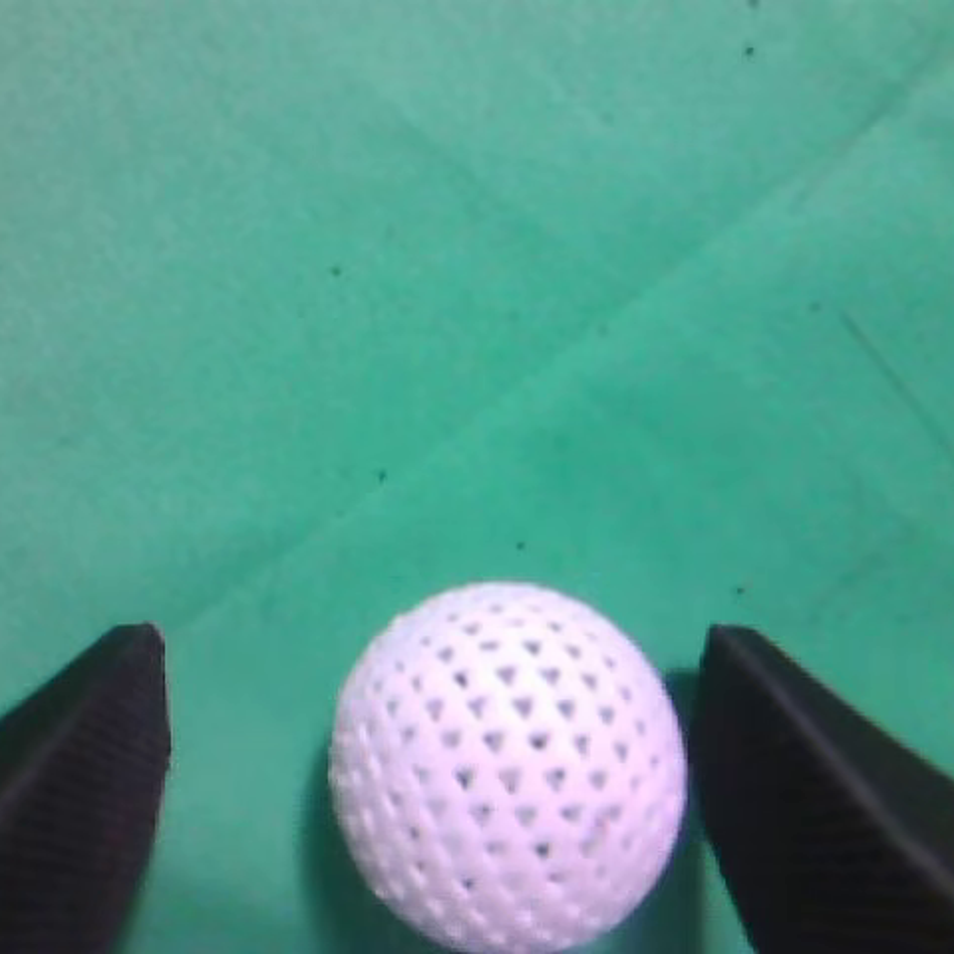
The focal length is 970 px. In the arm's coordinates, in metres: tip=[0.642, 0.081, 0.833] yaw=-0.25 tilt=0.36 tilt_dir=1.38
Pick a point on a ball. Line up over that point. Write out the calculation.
Ball: pixel (507, 760)
Going straight down, the gripper lands at: (437, 701)
Gap right in the picture ≈ 0.007 m
Gap up in the picture ≈ 0.001 m
Picture right, in the arm's axes = (cos(yaw), sin(yaw)) = (cos(-0.25), sin(-0.25)) = (0.969, -0.247)
Picture up, in the arm's axes = (-sin(yaw), cos(yaw)) = (0.247, 0.969)
Move = gap right × picture right + gap up × picture up = 0.007 × (0.969, -0.247) + 0.001 × (0.247, 0.969) = (0.007, -0.001) m
Goal = tip + move = (0.642, 0.081) + (0.007, -0.001) = (0.649, 0.080) m
Distance to move = √(0.007² + (-0.001)²) = 0.007 m
Lined up already (within 0.02 m)? 0.007 < 0.02, so yes
